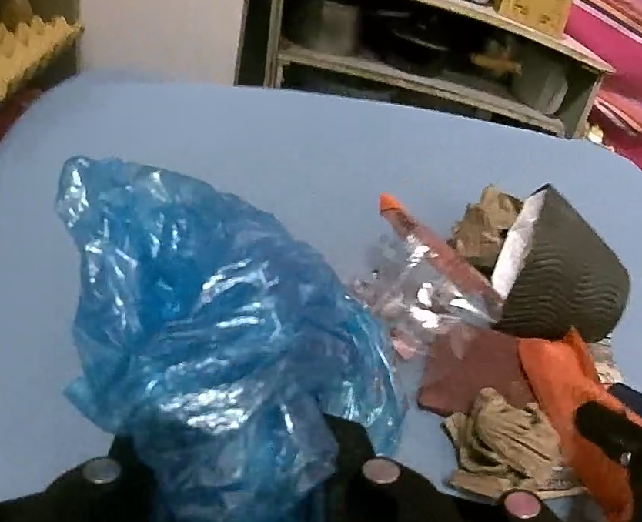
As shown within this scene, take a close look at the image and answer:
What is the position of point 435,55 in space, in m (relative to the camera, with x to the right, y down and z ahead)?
(0.262, -0.440, 0.942)

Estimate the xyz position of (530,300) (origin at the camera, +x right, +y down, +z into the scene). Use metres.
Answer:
(0.115, 0.021, 0.239)

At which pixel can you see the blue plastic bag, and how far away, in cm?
[215, 338], 8.7 cm

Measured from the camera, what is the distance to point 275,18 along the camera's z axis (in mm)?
830

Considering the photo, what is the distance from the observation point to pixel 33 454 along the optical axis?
0.157 metres

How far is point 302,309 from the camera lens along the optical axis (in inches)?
3.95

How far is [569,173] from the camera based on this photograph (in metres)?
0.448

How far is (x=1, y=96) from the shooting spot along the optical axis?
48.4 cm

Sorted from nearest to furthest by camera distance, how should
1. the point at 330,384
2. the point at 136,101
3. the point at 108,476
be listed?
the point at 108,476, the point at 330,384, the point at 136,101

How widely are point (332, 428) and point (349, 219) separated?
22.8 centimetres

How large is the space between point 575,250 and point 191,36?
0.737 meters

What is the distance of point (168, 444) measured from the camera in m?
0.078

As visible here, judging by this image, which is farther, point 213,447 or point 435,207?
point 435,207

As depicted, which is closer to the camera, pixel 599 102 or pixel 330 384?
pixel 330 384

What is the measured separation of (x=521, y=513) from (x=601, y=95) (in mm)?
1633

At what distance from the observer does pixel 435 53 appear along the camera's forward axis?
940mm

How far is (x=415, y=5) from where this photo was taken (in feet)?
3.058

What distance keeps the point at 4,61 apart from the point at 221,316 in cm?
66.5
